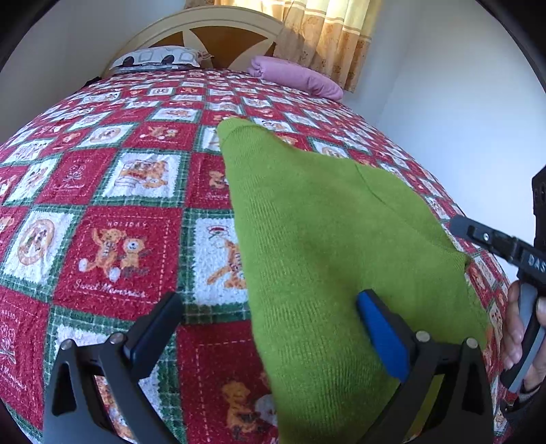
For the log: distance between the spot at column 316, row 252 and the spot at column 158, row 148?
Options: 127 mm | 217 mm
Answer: 217 mm
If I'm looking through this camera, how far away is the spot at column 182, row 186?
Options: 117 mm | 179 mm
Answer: 179 mm
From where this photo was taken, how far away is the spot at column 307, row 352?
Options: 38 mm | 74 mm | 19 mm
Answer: 74 mm
